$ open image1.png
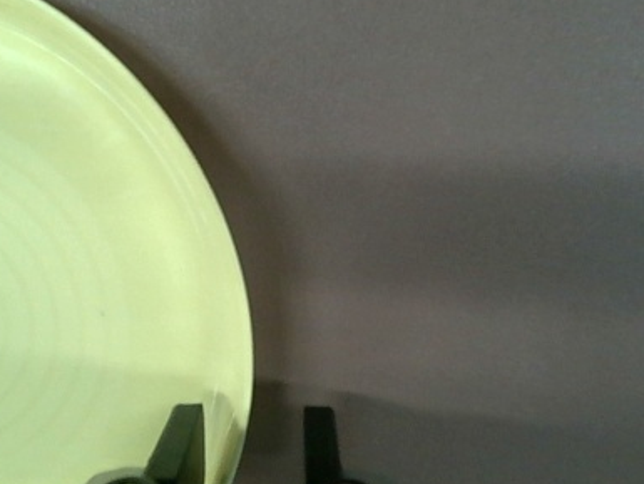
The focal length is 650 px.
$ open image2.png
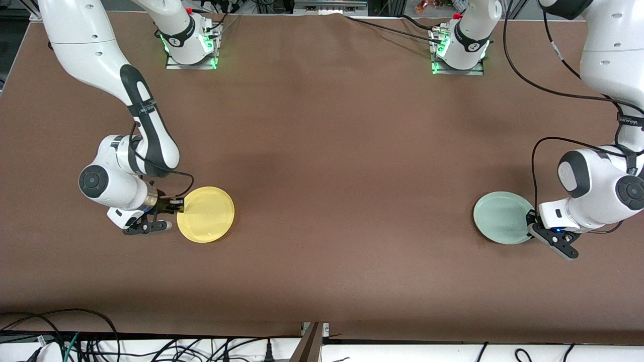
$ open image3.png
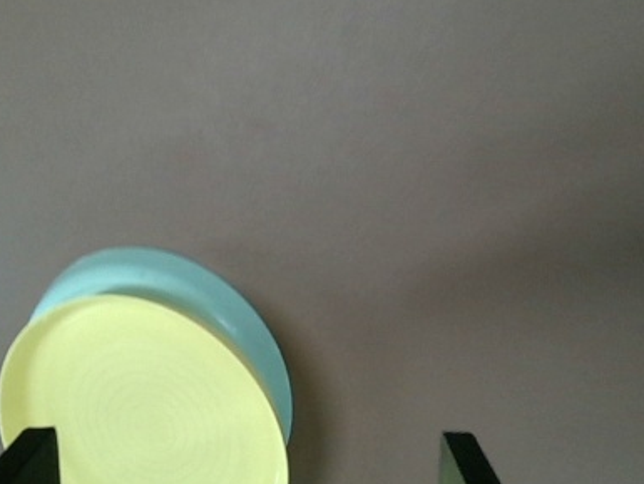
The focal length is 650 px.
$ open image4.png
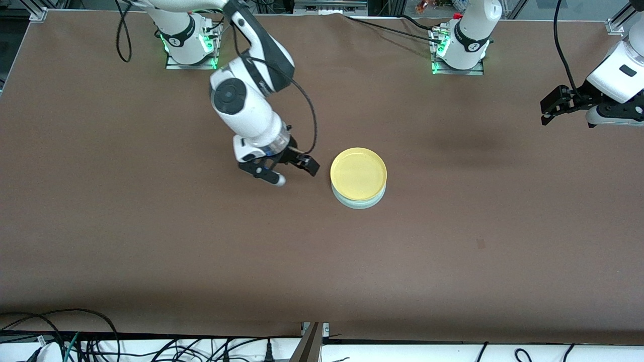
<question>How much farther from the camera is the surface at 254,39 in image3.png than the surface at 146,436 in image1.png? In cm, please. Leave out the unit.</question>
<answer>16.9</answer>
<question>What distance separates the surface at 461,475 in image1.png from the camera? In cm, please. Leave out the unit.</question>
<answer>17.3</answer>
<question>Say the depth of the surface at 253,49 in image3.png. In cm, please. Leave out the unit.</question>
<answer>33.7</answer>
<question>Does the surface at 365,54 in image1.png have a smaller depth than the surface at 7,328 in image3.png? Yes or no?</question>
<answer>Yes.</answer>
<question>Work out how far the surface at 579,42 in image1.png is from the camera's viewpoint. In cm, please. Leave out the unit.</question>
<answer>15.0</answer>
